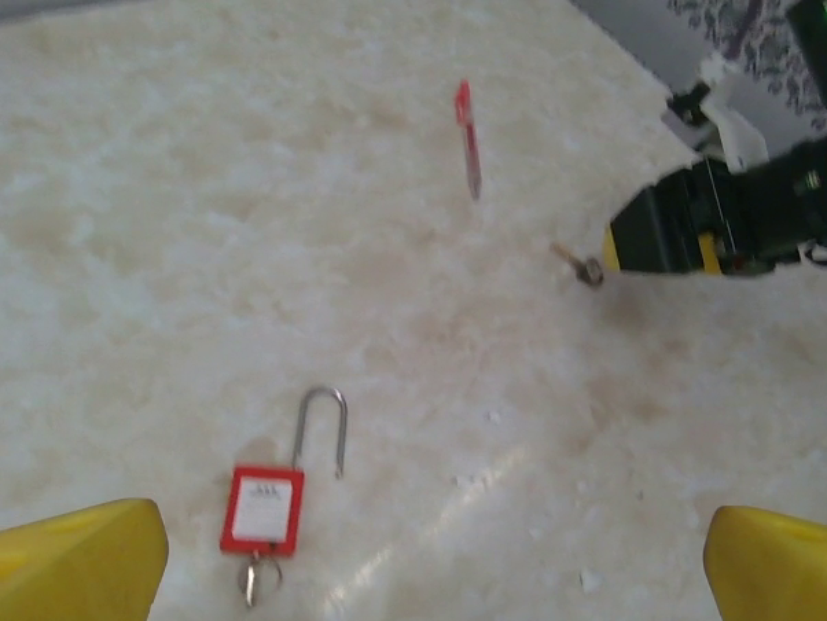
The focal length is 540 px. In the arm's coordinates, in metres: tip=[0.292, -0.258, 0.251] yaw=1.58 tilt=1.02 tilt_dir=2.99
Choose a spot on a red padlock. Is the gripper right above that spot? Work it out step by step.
Red padlock: at (261, 509)
Going straight down, the gripper lands at: (320, 614)
Offset right in the image ≈ -0.039 m
Offset up in the image ≈ 0.048 m
Image right, in the arm's axes = (cos(yaw), sin(yaw)) = (cos(1.58), sin(1.58)) = (-0.009, 1.000)
Image up, in the arm's axes = (-sin(yaw), cos(yaw)) = (-1.000, -0.009)
Move = offset right · image right + offset up · image up = -0.039 · (-0.009, 1.000) + 0.048 · (-1.000, -0.009) = (-0.048, -0.039) m
New position = tip + move = (0.292, -0.258) + (-0.048, -0.039) = (0.244, -0.297) m
Distance to move = √((-0.048)² + (-0.039)²) = 0.062 m
Lined up (within 0.02 m)? 0.062 ≥ 0.02, so no
